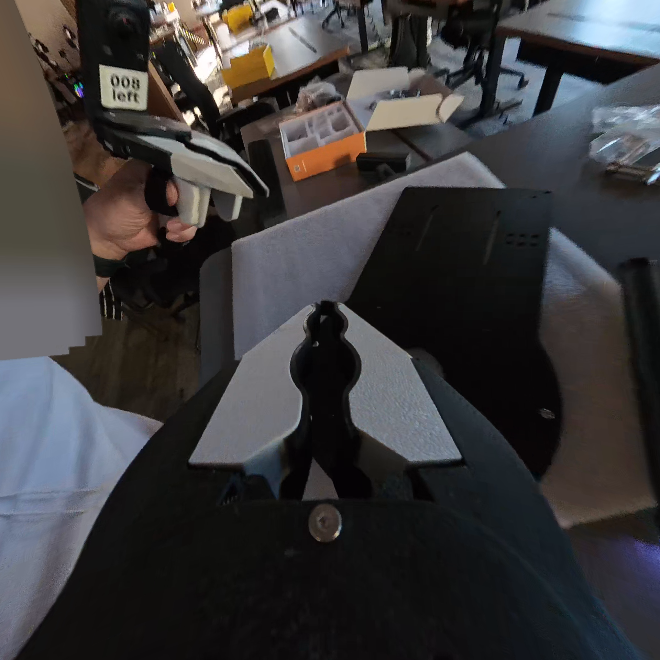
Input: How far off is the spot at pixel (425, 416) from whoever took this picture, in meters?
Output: The depth is 0.075 meters.
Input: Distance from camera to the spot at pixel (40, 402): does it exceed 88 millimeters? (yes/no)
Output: yes
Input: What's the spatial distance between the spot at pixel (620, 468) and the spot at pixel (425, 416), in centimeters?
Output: My estimate is 14.1 centimeters.
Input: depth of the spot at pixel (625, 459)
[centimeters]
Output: The depth is 13.8 centimeters.
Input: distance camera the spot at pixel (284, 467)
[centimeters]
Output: 7.1 centimeters from the camera.
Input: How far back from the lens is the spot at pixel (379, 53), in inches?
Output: Looks like 138.0 inches.
